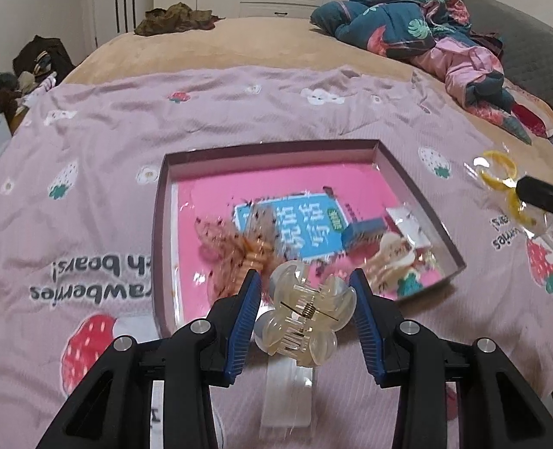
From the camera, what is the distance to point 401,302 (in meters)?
0.226

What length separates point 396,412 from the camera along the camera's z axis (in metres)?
0.170

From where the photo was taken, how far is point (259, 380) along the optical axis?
19.1cm

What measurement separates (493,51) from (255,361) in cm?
184.8

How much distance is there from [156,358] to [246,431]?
15.1 centimetres

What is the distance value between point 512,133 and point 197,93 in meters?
0.972

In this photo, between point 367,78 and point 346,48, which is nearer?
point 367,78

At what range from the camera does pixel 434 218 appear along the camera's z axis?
0.908ft

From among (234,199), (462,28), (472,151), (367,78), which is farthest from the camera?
(462,28)

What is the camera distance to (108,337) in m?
0.196

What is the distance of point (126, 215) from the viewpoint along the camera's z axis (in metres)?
0.276

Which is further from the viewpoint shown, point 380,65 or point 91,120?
point 380,65

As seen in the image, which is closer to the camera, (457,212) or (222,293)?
(222,293)

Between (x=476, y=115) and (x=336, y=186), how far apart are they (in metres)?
0.701

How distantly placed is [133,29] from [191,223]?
3207 mm

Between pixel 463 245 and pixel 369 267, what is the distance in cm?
16.5

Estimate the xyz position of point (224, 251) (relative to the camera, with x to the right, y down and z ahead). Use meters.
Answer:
(-0.047, 0.025, 0.237)

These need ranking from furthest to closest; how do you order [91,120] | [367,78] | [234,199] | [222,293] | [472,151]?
[367,78] > [472,151] > [91,120] > [234,199] > [222,293]

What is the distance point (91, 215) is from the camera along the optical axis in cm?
26.5

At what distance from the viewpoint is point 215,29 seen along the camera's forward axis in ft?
3.179

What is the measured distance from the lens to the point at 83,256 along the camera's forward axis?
0.234m

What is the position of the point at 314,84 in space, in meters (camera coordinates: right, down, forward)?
(0.075, -0.298, 0.505)

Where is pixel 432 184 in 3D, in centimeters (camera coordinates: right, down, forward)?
(23.6, -6.0, 35.0)
